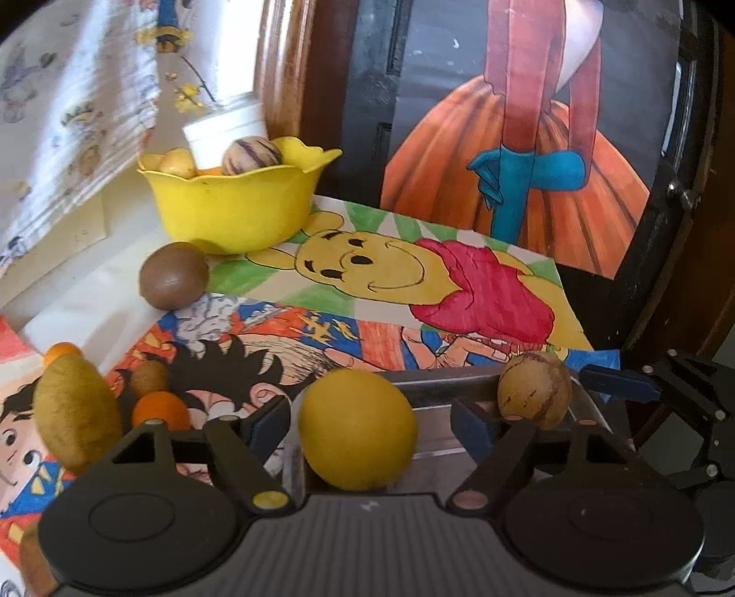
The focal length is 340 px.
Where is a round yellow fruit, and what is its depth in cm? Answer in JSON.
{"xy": [358, 428], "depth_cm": 13.3}
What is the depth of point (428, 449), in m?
0.178
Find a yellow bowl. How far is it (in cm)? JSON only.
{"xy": [256, 210], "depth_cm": 27.9}
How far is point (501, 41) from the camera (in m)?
0.437
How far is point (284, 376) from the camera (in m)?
0.212
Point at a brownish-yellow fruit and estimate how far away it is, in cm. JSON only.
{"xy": [534, 386], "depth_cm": 17.0}
